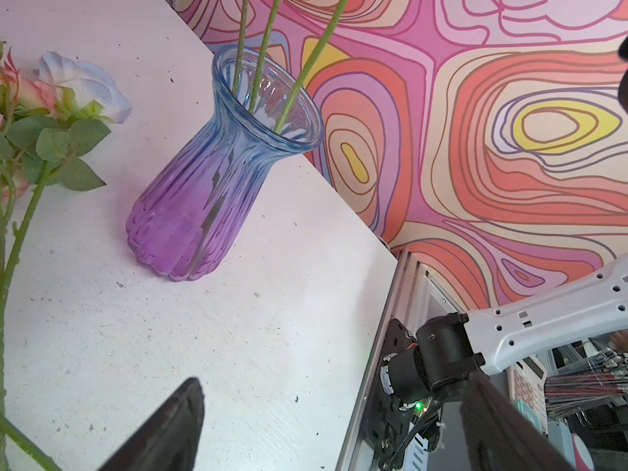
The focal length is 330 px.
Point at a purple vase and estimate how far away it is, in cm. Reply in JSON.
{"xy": [189, 212], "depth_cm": 30.0}
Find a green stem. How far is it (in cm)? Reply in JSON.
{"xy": [254, 91], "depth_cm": 26.6}
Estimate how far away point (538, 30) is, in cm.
50.7
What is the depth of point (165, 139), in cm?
45.8
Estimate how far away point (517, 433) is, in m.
0.071
